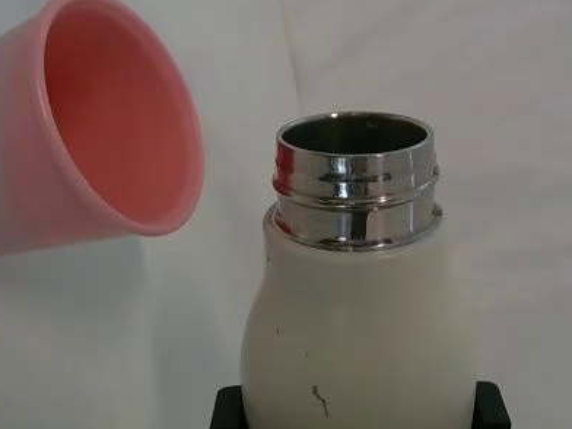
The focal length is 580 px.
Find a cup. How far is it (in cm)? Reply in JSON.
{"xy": [57, 136], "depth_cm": 12.6}
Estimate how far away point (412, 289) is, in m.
0.13
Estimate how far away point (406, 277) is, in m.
0.13
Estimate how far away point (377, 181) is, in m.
0.12
